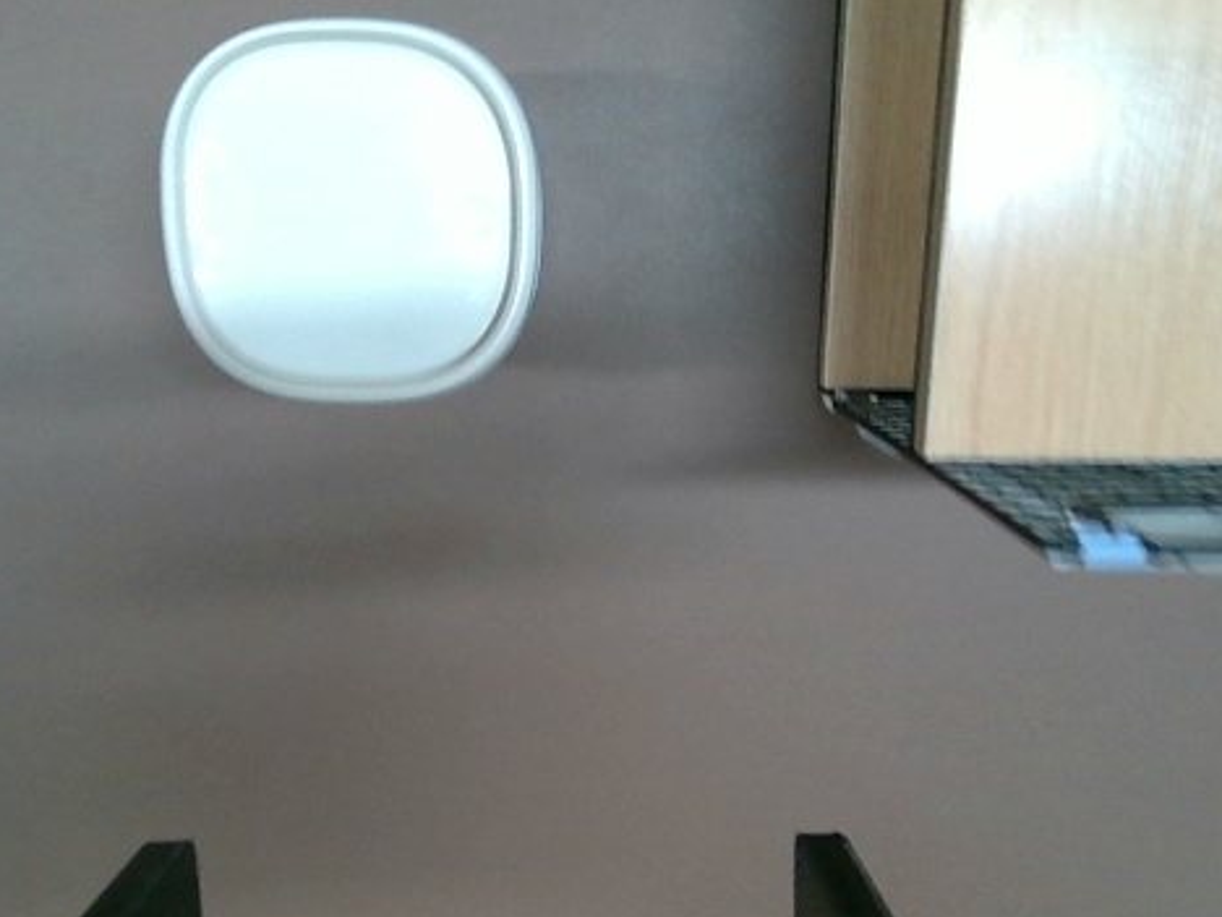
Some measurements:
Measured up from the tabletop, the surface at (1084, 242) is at 16.1 centimetres.
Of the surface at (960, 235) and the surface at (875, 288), the surface at (875, 288) is lower.
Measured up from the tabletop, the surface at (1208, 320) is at 15.9 centimetres.
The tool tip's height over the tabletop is 34.9 centimetres.
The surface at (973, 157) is 16.2 centimetres above the tabletop.
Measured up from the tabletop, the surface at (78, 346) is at 0.0 centimetres.
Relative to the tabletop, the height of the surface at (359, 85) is 12.0 centimetres.
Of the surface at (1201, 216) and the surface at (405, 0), the surface at (1201, 216) is higher.
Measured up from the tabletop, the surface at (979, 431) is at 16.4 centimetres.
